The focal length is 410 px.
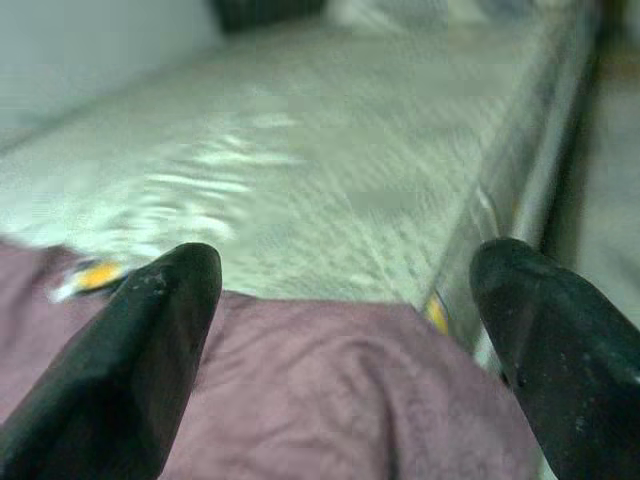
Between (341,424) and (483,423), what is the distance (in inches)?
3.14

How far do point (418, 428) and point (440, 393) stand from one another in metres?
0.023

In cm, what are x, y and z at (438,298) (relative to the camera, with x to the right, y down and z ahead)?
(8.7, 4.5, 30.6)

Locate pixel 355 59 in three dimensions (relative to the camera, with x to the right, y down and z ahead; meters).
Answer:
(0.067, -0.359, 0.813)

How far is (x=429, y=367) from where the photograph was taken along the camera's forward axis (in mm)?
248

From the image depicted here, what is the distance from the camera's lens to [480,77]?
1.858 ft

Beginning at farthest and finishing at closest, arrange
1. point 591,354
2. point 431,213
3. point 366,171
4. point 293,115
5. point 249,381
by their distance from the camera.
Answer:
point 293,115 → point 366,171 → point 431,213 → point 249,381 → point 591,354

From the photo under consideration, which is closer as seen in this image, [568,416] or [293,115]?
[568,416]

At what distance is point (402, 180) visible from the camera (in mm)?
429

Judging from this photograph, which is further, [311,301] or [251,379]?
[311,301]

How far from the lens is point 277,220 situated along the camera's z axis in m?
0.443

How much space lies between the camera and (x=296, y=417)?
9.95 inches

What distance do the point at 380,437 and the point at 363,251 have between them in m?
0.166

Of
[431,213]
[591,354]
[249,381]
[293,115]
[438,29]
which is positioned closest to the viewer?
[591,354]

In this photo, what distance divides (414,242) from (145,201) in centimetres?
41.2

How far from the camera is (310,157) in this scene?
1.748 feet

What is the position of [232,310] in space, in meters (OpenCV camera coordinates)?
(-0.075, 0.060, 0.343)

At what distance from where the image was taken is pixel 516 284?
8.1 cm

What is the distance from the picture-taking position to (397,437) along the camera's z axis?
8.99 inches

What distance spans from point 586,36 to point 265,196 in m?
0.816

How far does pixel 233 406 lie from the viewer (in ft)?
0.889

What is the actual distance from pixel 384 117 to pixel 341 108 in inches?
3.75

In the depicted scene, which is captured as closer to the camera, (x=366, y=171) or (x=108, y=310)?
(x=108, y=310)
